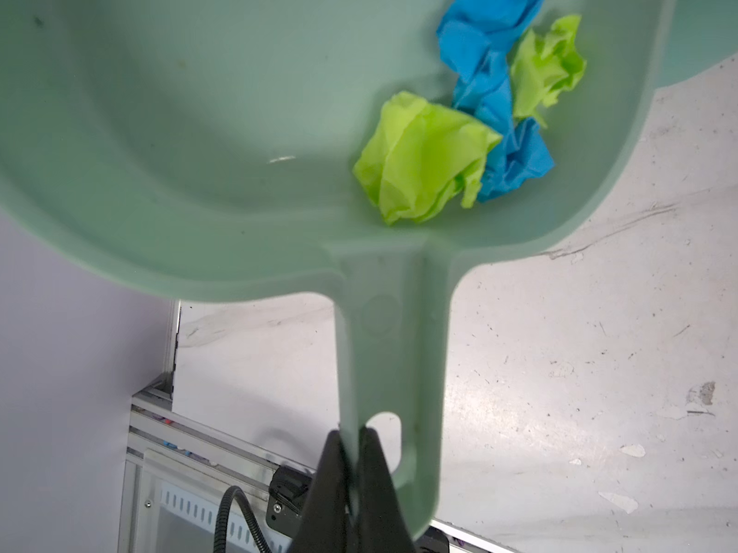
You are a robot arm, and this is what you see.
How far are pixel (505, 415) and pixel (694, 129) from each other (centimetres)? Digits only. 26.5
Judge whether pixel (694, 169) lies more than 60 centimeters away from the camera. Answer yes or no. No
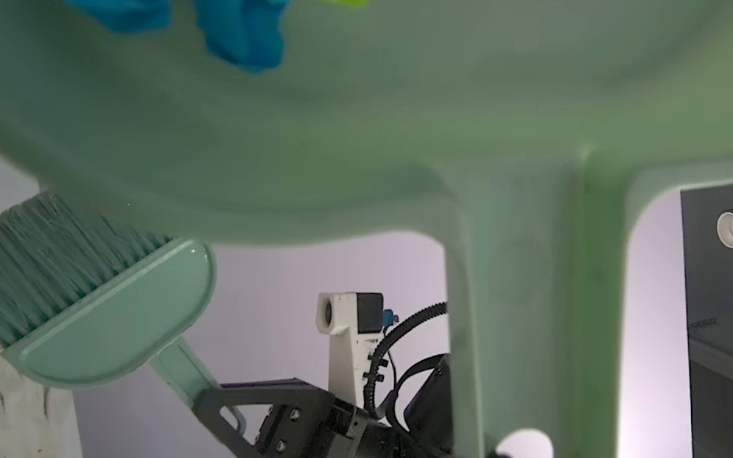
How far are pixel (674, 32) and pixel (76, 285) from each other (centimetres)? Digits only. 35.5
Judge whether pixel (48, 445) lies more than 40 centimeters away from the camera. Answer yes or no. Yes
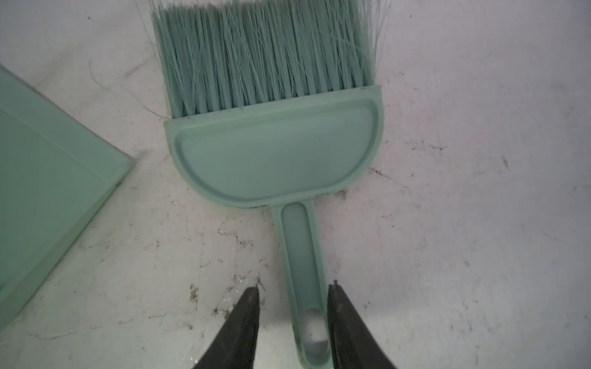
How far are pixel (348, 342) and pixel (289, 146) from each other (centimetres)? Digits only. 8.4
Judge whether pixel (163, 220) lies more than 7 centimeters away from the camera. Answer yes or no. Yes
